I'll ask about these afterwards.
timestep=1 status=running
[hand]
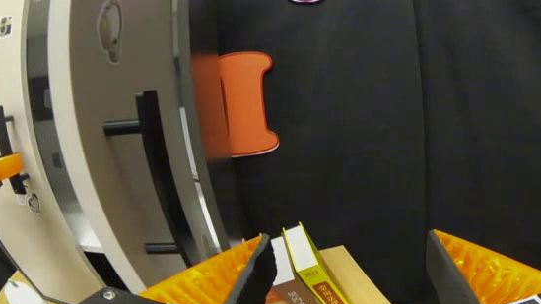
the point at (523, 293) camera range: 6.7 cm
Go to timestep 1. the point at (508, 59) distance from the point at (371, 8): 22.7 cm
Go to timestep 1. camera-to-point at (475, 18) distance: 33.9 cm
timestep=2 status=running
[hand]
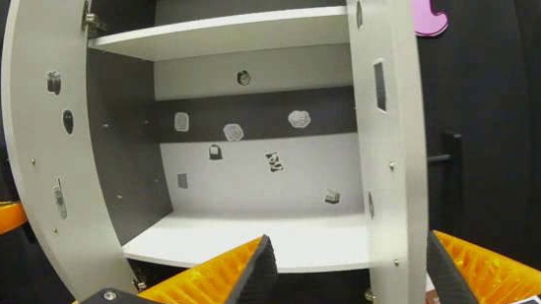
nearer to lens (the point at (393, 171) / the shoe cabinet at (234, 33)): the point at (393, 171)
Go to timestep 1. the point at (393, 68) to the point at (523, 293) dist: 44.7 cm
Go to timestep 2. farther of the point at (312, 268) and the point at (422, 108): the point at (312, 268)
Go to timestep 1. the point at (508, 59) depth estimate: 31.6 cm
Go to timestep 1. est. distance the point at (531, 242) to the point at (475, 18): 40.3 cm
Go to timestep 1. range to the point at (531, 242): 33.9 cm
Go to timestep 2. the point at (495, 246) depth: 97.2 cm
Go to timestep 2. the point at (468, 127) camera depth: 90.9 cm
